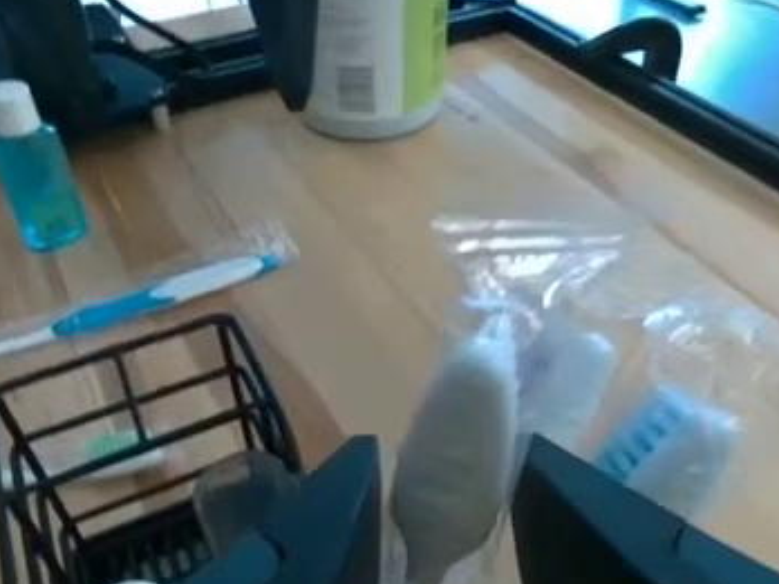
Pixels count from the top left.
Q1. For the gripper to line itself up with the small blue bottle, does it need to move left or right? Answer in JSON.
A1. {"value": "left"}

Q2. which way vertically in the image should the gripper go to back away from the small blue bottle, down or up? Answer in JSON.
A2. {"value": "down"}

